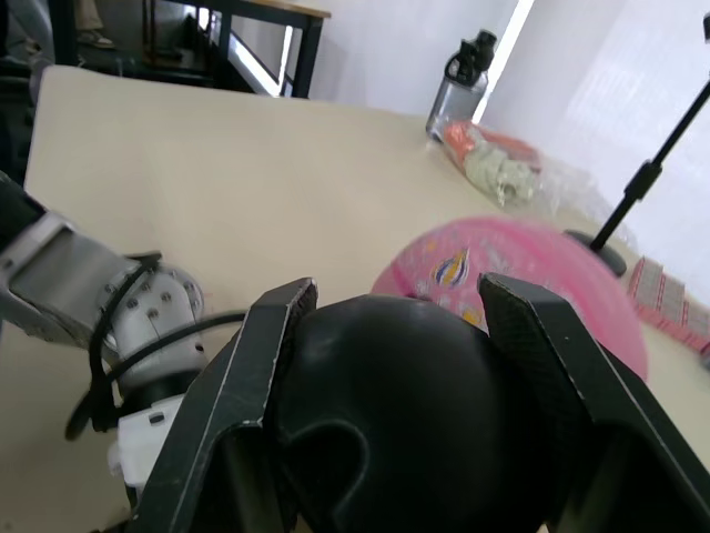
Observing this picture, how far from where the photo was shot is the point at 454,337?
0.075m

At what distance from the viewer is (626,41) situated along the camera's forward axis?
756 mm

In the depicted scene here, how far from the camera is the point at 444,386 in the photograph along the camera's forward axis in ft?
0.216

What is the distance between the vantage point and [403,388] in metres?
0.065

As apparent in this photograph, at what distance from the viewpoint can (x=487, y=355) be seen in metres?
0.074

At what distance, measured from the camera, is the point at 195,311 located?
26.6 centimetres

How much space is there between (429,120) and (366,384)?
2.918 ft

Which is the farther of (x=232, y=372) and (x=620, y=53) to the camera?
(x=620, y=53)

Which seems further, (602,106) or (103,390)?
(602,106)

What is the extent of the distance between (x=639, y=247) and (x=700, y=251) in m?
0.090

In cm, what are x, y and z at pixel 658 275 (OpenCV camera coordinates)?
(44.5, 1.9, 62.7)

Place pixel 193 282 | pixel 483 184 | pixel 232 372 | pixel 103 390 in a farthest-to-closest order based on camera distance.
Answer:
pixel 483 184, pixel 193 282, pixel 103 390, pixel 232 372

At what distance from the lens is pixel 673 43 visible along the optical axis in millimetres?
695

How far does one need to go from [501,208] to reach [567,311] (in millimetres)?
660

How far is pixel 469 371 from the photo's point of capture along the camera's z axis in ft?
0.227

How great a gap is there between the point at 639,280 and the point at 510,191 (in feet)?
0.740

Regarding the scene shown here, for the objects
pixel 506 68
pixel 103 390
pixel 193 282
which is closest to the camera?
pixel 103 390

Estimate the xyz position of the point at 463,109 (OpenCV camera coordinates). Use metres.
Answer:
(0.211, -0.300, 0.841)

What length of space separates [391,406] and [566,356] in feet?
0.089

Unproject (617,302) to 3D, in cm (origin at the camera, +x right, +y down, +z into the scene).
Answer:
(13.7, 2.1, 22.4)

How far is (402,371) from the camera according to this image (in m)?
0.066

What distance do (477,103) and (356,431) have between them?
0.888 meters

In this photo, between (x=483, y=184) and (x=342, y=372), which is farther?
(x=483, y=184)
